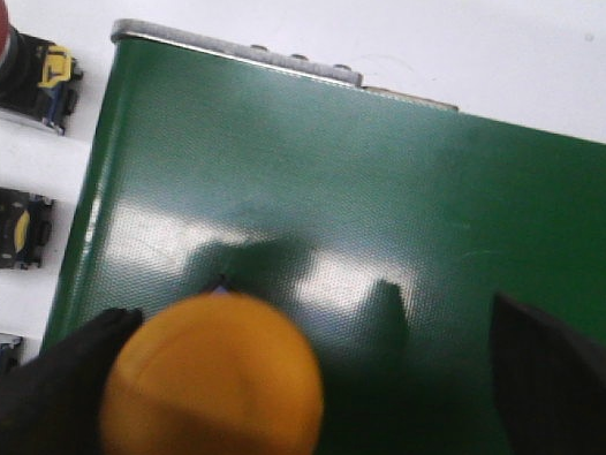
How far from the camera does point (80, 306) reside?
0.170m

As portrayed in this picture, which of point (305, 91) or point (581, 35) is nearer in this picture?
point (305, 91)

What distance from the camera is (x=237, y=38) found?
24.9cm

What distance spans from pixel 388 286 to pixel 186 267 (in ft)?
0.205

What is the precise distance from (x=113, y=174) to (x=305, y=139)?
0.060m

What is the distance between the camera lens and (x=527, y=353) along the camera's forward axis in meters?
0.102

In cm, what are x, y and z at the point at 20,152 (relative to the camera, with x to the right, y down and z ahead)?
(-11.7, -3.1, 23.9)

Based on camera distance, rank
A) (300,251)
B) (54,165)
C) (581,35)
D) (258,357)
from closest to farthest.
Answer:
(258,357)
(300,251)
(54,165)
(581,35)

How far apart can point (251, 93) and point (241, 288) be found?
6.1 cm

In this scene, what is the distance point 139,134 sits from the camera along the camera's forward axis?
0.572 feet

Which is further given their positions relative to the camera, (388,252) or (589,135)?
(589,135)

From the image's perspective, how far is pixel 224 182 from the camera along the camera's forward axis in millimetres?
175

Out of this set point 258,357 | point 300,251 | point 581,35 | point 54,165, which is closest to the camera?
point 258,357

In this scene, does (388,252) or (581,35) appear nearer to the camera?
(388,252)

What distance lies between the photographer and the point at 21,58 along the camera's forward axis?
19.5 cm

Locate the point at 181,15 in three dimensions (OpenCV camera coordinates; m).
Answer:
(-0.053, -0.093, 0.248)

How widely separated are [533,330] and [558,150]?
3.98 inches

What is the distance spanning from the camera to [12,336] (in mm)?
228

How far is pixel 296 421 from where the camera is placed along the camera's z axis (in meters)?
0.092

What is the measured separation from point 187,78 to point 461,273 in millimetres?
105

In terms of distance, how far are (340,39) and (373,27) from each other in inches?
0.65

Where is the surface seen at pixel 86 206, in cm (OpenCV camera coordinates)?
(-6.6, -0.6, 17.4)

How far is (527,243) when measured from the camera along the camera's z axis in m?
0.179
